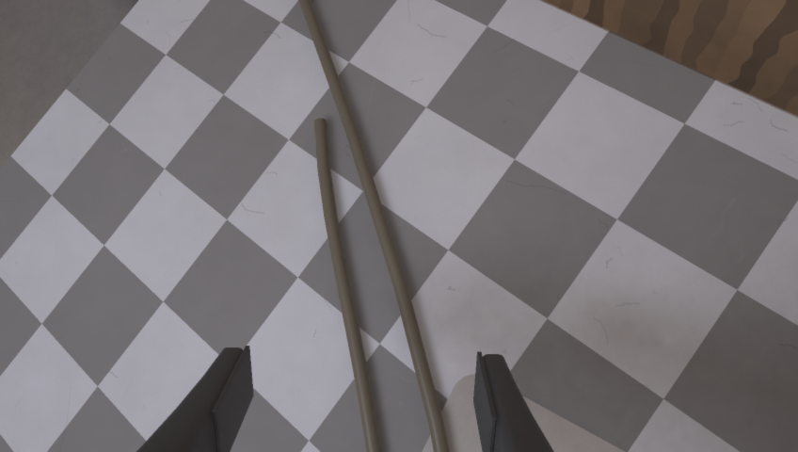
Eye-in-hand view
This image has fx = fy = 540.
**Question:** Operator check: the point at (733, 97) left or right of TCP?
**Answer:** right

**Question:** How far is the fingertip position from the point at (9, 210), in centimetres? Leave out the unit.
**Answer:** 25.4

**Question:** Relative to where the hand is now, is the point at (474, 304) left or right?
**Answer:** right

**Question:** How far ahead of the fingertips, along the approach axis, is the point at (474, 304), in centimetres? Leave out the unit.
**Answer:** 6.8

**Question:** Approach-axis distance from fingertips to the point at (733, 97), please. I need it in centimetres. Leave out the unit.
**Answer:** 9.6

